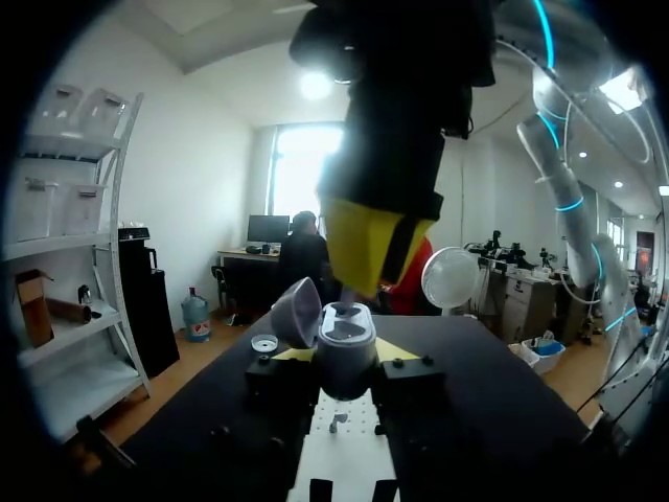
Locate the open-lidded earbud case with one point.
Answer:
(345,332)

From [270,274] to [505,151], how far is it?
3219 millimetres

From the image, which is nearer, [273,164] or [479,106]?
[479,106]

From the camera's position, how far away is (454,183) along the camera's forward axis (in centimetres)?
256.4

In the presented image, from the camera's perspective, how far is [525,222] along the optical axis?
6.232ft

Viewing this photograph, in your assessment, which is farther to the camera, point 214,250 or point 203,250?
point 214,250

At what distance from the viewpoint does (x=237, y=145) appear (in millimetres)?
2357

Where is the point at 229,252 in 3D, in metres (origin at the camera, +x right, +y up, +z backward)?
(-1.257, 0.037, -2.177)

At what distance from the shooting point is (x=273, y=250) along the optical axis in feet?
7.879

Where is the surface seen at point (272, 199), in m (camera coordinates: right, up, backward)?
(-1.001, 0.787, -2.872)

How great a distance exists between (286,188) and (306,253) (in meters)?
1.470

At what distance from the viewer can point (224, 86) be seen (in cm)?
154.7

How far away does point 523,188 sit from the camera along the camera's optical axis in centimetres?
185.5

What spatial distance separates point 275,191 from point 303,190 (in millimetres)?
414

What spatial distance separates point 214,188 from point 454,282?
8.091ft

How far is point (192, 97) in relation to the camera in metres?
1.366

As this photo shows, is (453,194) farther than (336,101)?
Yes

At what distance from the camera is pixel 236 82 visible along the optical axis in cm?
152.7
